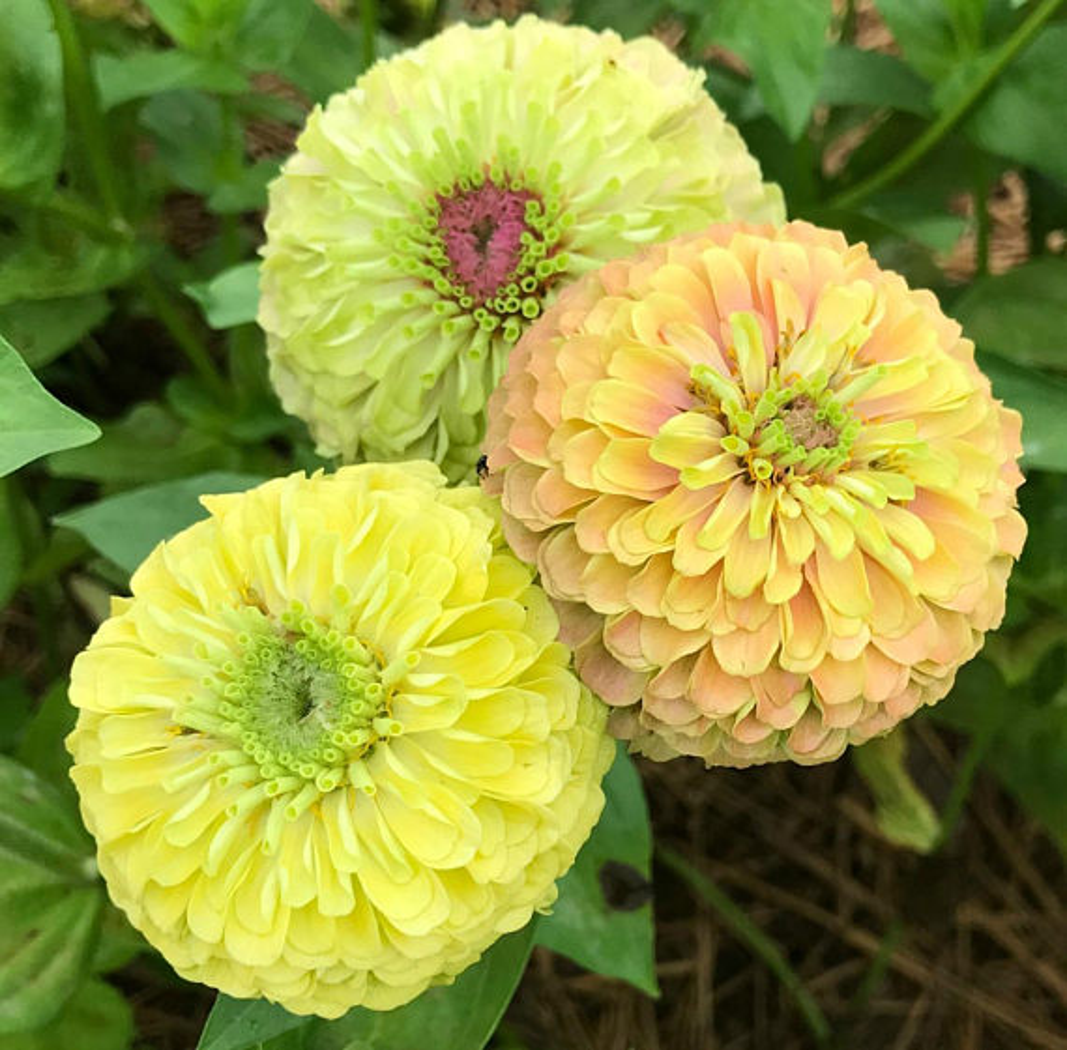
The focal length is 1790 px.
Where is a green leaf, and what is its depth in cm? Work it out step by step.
Pixel: (622, 882)
Opposite edges: (601, 972), (622, 747)
Apparent span = sqrt((622 - 601)^2 + (972 - 747)^2) = 226 px
Physical span ≈ 4.1 cm
Distance from the camera = focal length * physical span / apparent span = 1790 * 4.1 / 226 = 32.5 cm
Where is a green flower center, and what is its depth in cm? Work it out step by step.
Pixel: (300, 706)
Opposite edges: (182, 725), (414, 665)
Apparent span = sqrt((414 - 182)^2 + (725 - 665)^2) = 240 px
Physical span ≈ 3.4 cm
Distance from the camera = focal length * physical span / apparent span = 1790 * 3.4 / 240 = 25.4 cm
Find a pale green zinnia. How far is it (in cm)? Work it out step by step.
Pixel: (474, 219)
Opposite edges: (272, 373), (680, 62)
Apparent span = sqrt((680 - 272)^2 + (373 - 62)^2) = 513 px
Physical span ≈ 8.3 cm
Distance from the camera = focal length * physical span / apparent span = 1790 * 8.3 / 513 = 29.0 cm
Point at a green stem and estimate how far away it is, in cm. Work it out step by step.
Pixel: (749, 938)
Opposite edges: (667, 846), (830, 1030)
Apparent span = sqrt((830 - 667)^2 + (1030 - 846)^2) = 246 px
Physical span ≈ 5.9 cm
Distance from the camera = focal length * physical span / apparent span = 1790 * 5.9 / 246 = 42.9 cm
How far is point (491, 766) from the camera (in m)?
0.246
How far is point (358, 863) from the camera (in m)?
0.244
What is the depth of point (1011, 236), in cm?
50.4
